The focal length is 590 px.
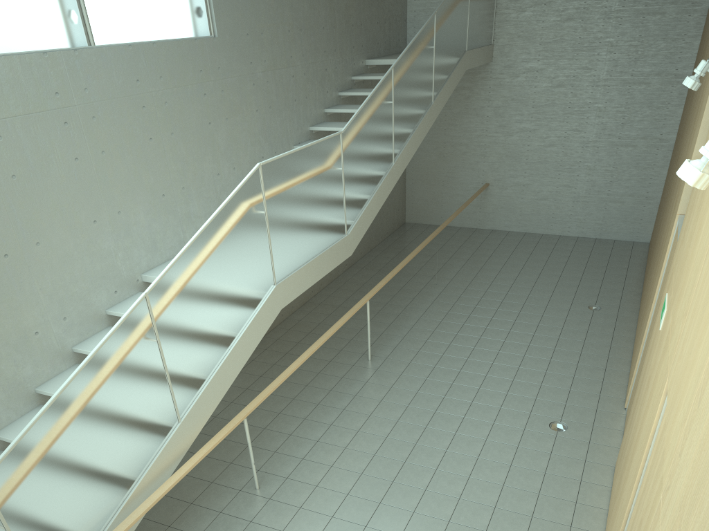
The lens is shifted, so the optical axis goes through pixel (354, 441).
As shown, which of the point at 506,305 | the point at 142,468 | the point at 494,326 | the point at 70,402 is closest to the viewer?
the point at 70,402

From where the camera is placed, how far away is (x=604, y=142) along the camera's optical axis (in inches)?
397

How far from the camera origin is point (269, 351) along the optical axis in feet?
25.7

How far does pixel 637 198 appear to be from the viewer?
1035 centimetres

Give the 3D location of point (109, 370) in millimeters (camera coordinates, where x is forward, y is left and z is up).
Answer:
(3730, 1556, 447)

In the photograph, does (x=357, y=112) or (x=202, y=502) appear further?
(x=357, y=112)

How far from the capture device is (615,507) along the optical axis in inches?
175

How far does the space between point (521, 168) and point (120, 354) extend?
9528 mm

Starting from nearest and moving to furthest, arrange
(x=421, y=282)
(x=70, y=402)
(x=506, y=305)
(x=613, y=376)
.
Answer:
(x=70, y=402), (x=613, y=376), (x=506, y=305), (x=421, y=282)

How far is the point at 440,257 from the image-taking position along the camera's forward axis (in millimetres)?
10495

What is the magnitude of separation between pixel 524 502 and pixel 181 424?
9.89 feet

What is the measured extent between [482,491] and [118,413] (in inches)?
125

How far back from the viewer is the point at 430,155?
1138cm

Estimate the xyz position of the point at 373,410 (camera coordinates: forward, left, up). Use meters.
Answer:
(6.57, -0.21, 0.35)

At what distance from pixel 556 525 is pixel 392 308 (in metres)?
4.81

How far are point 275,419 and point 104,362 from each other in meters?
2.92

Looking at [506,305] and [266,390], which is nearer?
[266,390]

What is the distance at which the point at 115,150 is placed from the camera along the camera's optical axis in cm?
528

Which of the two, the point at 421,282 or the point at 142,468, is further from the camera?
the point at 421,282

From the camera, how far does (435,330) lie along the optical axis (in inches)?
320

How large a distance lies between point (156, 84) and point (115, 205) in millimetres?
1242

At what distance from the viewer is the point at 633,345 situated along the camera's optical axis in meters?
7.53

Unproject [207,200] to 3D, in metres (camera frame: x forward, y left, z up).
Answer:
(6.54, 1.64, 2.68)
